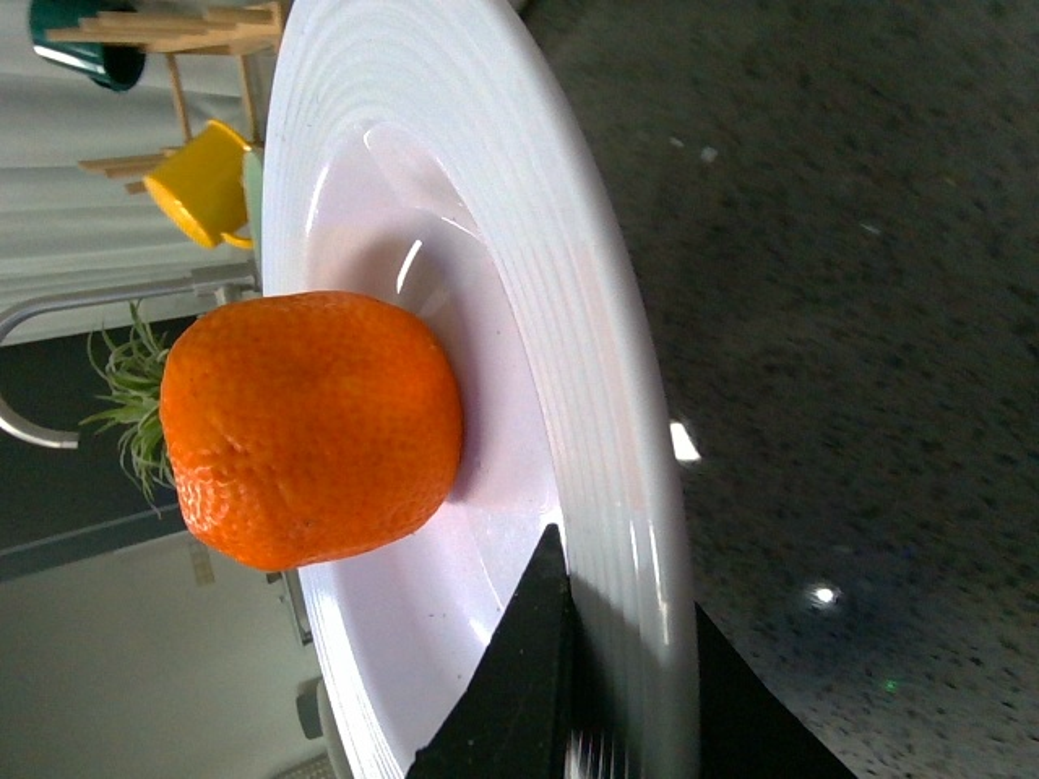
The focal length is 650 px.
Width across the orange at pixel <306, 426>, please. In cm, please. 6.9cm
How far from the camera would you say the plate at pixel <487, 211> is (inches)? 3.4in
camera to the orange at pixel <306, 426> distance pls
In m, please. 0.141m
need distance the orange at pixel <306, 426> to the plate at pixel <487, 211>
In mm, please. 76mm
